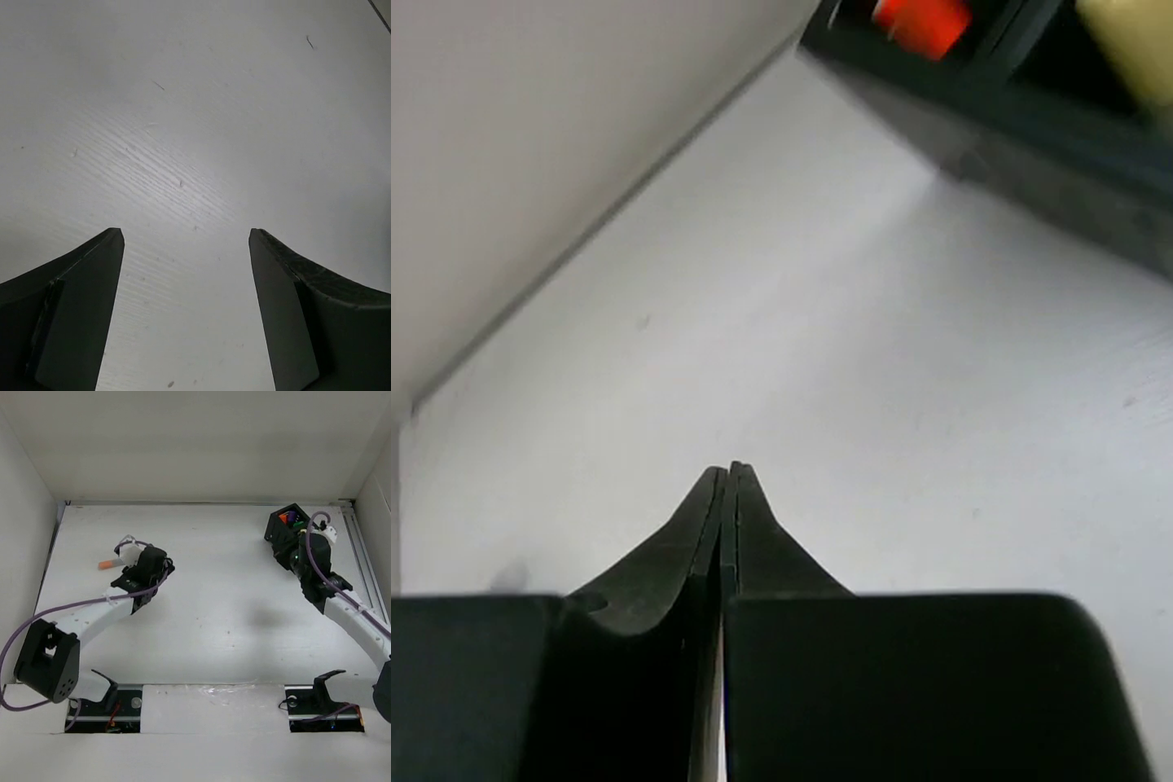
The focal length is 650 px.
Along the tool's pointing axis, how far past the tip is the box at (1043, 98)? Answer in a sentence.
To be level with the box at (1043, 98), the gripper must still advance 4.4 in.
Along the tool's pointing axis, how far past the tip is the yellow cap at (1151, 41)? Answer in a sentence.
To be level with the yellow cap at (1151, 41), the gripper must still advance 4.7 in.
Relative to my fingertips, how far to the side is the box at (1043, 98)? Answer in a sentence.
Lining my fingers up with the box at (1043, 98) takes a sideways move of 3.7 in to the right.
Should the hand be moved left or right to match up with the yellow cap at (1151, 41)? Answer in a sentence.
To bring the tool in line with the yellow cap at (1151, 41), nudge it right.
